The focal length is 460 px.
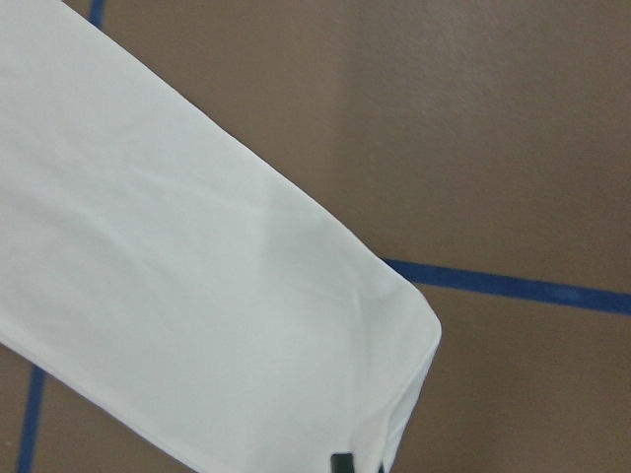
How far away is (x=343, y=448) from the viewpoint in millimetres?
230

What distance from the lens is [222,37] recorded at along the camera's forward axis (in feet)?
0.860

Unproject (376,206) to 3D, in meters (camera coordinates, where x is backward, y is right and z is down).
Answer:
(-0.239, 0.031, -0.015)

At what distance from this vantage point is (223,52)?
261mm

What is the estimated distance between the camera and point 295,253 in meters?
0.242

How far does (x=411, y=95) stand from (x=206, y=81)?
116 millimetres

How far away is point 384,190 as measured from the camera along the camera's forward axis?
23.9 cm

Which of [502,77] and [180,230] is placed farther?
[180,230]

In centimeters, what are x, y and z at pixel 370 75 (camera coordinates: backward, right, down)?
(-24.5, 2.9, -8.6)

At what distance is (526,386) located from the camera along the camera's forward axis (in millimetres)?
220

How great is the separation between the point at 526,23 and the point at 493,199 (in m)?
0.092

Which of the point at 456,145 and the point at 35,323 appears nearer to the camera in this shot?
the point at 456,145

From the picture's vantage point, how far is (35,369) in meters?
0.269

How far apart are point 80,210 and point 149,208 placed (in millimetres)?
44

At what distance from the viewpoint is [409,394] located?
0.732 feet

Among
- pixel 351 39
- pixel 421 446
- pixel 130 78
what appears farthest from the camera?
pixel 130 78

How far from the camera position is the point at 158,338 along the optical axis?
0.832 ft

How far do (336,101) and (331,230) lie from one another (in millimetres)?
71

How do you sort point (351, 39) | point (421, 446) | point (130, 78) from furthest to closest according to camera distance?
point (130, 78) → point (351, 39) → point (421, 446)

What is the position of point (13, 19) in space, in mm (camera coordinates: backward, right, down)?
(-288, -193, -138)

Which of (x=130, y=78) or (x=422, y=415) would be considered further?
(x=130, y=78)

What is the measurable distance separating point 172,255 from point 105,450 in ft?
0.384

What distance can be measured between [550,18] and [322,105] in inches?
4.85
